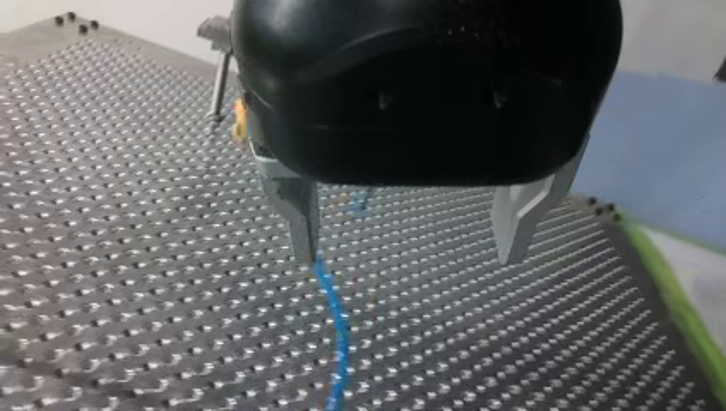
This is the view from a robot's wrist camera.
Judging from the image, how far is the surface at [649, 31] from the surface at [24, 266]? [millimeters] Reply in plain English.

Approximately 1247 mm.

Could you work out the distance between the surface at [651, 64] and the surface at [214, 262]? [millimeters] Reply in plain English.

Somewhere around 1155 mm.

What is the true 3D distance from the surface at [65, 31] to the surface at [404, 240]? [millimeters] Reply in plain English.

It's about 509 mm.

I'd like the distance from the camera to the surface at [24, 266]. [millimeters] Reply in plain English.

Depth: 341 mm.

